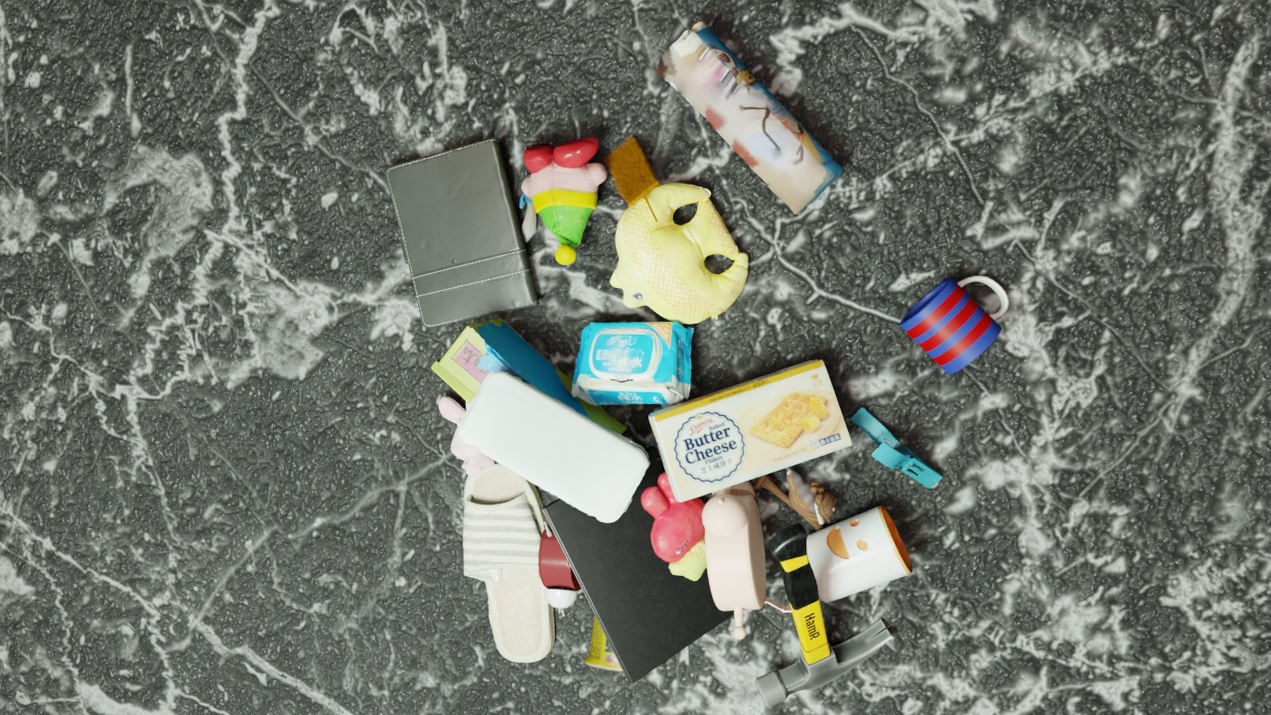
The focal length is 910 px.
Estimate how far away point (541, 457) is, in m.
0.979
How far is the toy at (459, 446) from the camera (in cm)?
116.4
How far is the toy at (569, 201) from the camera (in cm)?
107.1
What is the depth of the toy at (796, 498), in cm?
108.1
